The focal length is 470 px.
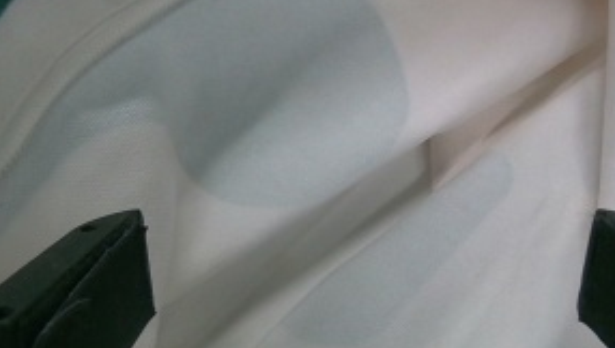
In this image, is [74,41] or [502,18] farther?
[502,18]

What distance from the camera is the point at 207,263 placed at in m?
0.154

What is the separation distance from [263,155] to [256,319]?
0.059 m

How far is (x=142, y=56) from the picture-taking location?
0.139m

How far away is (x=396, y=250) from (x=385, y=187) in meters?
0.026

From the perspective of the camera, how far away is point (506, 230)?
6.78 inches

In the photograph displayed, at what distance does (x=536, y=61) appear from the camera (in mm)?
208

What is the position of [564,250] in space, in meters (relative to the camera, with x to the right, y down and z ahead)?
(0.098, 0.029, 0.175)

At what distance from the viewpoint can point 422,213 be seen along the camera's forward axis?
15.8cm

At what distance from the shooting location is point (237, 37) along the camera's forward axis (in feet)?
0.532

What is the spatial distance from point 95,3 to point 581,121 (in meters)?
0.185

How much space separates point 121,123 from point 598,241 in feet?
0.390

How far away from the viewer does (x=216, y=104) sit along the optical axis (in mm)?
164

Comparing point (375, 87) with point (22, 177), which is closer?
point (22, 177)

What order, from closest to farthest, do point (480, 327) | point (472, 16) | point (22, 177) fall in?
1. point (22, 177)
2. point (480, 327)
3. point (472, 16)

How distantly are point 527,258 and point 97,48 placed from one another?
6.29 inches

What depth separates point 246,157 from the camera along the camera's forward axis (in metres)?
0.167

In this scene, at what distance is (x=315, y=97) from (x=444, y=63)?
5.6 centimetres

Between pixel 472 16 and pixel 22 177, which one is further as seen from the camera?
pixel 472 16

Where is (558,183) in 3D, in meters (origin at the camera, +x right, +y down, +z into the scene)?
(0.099, 0.004, 0.182)

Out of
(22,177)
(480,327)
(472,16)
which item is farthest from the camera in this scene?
(472,16)

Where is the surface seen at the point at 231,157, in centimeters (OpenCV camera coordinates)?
(-2.7, -0.6, 16.7)

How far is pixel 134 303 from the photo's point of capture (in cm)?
8.5
